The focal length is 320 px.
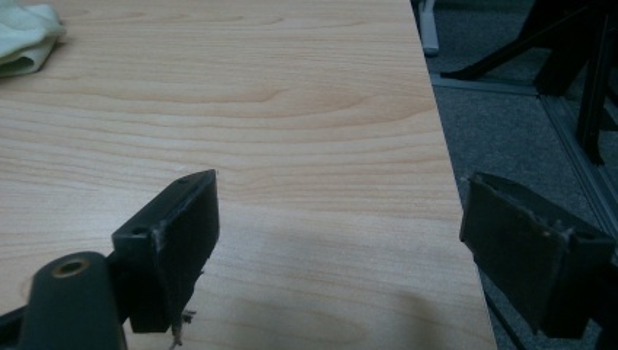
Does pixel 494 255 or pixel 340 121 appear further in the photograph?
pixel 340 121

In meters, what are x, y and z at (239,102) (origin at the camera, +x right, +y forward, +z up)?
(-0.041, 0.188, 0.043)

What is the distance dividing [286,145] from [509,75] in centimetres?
145.7

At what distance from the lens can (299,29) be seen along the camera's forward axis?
246 mm

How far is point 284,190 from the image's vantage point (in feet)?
0.479

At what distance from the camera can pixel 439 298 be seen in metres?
0.115

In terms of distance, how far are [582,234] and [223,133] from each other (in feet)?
0.498

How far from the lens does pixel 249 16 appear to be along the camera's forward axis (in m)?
0.261

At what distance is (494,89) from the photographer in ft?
4.061

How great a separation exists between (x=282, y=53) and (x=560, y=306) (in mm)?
208

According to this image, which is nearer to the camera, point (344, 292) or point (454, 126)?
point (344, 292)

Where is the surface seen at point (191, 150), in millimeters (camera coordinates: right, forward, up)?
(-60, 162, 12)

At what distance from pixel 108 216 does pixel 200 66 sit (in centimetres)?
12.0

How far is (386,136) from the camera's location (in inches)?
6.69

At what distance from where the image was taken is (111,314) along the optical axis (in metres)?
0.049

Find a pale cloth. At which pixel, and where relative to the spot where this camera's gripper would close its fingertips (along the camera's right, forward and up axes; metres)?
[25,37], offset (-0.195, 0.096, 0.097)

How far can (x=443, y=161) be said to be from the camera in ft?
0.520

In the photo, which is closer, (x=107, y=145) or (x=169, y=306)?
(x=169, y=306)
